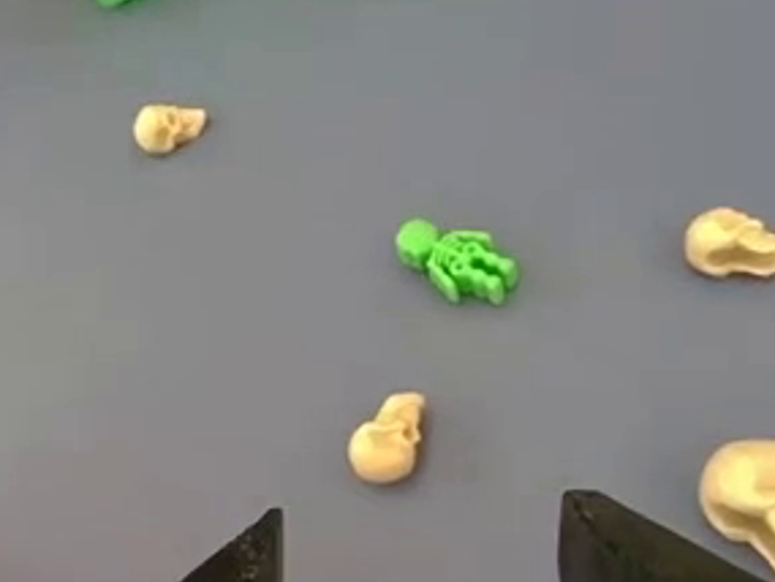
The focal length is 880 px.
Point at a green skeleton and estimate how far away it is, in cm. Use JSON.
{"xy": [471, 270], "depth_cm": 23.1}
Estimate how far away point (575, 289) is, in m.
0.229
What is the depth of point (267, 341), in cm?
25.4
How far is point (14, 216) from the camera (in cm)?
31.8
